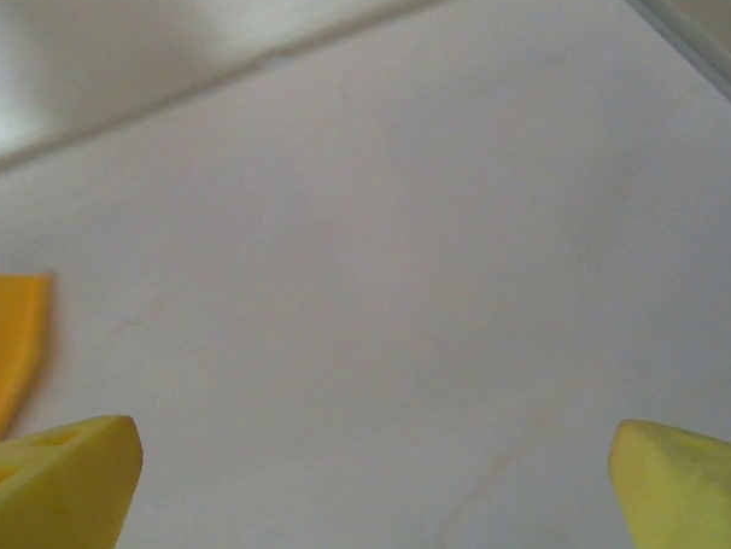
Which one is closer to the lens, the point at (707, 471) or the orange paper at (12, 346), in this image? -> the point at (707, 471)
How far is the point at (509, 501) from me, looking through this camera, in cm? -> 23 centimeters
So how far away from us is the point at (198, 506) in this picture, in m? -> 0.27 meters
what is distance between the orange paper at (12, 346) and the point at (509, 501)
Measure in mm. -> 355 millimeters
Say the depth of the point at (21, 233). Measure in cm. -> 43 centimeters
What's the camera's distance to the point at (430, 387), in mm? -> 270 millimeters
